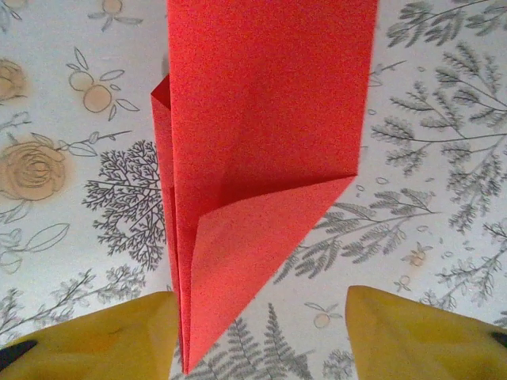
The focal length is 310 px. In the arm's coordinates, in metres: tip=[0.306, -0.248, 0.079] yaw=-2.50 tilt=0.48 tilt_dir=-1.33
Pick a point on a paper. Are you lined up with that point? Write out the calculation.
Paper: pixel (261, 158)
Going straight down, the gripper lands at: (240, 265)
Offset right in the picture ≈ 0.010 m
Offset up in the picture ≈ 0.049 m
Picture right, in the arm's axes = (cos(yaw), sin(yaw)) = (cos(-2.50), sin(-2.50)) = (-0.801, -0.598)
Picture up, in the arm's axes = (-sin(yaw), cos(yaw)) = (0.598, -0.801)
Move = offset right × picture right + offset up × picture up = 0.010 × (-0.801, -0.598) + 0.049 × (0.598, -0.801) = (0.021, -0.045) m
New position = tip + move = (0.306, -0.248) + (0.021, -0.045) = (0.327, -0.293) m
Distance to move = √(0.021² + (-0.045)²) = 0.050 m
Lined up (within 0.02 m)? 0.050 ≥ 0.02, so no
